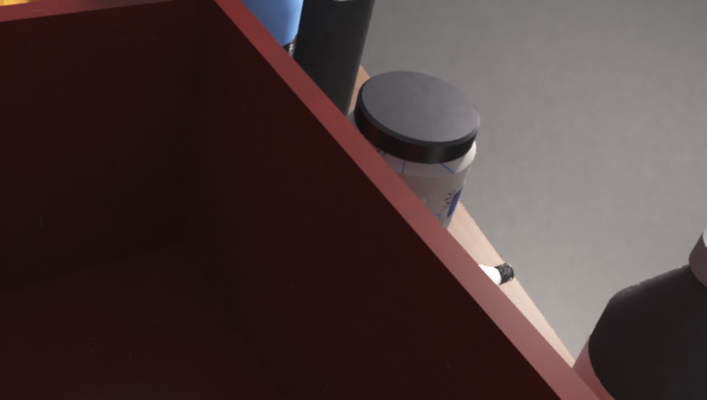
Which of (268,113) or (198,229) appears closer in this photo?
(268,113)

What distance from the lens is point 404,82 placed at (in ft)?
1.69

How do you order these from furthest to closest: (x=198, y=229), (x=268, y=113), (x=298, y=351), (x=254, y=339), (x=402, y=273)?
(x=198, y=229) → (x=254, y=339) → (x=298, y=351) → (x=268, y=113) → (x=402, y=273)

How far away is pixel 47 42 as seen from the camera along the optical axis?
0.42 meters

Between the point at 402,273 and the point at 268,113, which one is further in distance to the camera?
the point at 268,113

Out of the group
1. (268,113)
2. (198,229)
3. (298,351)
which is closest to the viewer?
(268,113)

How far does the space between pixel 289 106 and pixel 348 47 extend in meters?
0.21

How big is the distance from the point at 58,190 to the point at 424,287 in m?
0.22

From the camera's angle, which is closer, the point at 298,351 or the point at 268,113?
the point at 268,113

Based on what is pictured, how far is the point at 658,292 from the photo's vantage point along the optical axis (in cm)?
37.9

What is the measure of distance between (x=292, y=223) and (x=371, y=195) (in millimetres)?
73

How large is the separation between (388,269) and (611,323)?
0.10 metres

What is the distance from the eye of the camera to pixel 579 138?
2233mm

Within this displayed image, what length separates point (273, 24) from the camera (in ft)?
1.63

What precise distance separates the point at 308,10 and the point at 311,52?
0.03 metres

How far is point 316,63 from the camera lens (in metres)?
0.61

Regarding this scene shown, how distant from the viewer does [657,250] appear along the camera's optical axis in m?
1.97

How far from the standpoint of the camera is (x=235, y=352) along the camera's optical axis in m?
0.50

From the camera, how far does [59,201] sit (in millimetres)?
483

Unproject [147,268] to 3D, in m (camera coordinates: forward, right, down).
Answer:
(0.536, -0.118, 0.040)

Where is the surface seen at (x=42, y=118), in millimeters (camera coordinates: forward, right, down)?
(444, -148, -39)

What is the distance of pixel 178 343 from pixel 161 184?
0.09 m

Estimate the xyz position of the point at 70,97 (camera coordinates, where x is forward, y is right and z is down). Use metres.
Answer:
(0.444, -0.135, -0.049)
